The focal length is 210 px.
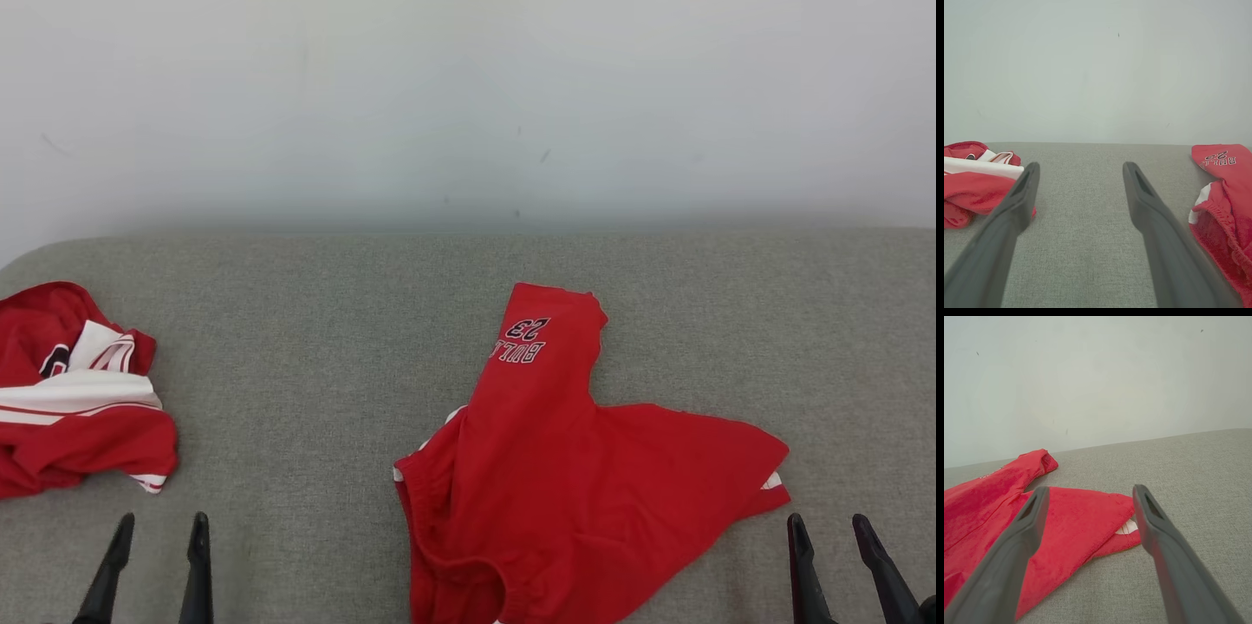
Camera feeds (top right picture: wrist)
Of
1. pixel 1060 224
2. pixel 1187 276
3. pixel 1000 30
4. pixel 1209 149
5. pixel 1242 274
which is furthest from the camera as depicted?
pixel 1000 30

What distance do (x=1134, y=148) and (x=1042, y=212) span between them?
0.910ft

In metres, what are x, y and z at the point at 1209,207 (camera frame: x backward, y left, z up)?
(-0.235, -0.123, -0.059)

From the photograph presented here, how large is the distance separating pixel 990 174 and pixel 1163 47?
0.557m

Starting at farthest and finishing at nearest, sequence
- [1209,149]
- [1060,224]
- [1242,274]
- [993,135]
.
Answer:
[993,135] > [1209,149] > [1060,224] > [1242,274]

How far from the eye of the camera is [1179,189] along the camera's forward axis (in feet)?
1.088

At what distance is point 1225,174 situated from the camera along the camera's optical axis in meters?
0.306

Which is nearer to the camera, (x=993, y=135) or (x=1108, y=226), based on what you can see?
(x=1108, y=226)

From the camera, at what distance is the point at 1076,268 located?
0.208 metres

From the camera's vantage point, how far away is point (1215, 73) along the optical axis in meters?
0.629

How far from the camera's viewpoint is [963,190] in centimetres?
20.7

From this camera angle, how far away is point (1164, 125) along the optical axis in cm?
67.9

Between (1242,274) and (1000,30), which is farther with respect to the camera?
(1000,30)

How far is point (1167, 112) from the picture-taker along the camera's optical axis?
2.175 feet

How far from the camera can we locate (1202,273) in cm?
5.7

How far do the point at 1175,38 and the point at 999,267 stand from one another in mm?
672

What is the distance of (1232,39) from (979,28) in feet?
2.240

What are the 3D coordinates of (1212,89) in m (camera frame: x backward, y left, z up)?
(-0.647, -0.339, 0.191)

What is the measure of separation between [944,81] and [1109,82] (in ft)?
1.575

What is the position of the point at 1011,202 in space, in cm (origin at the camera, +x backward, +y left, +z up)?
(-7.8, 3.4, -1.9)

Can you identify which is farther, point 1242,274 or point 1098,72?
point 1098,72

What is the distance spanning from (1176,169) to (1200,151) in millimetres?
82

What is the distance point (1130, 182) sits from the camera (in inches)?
3.74
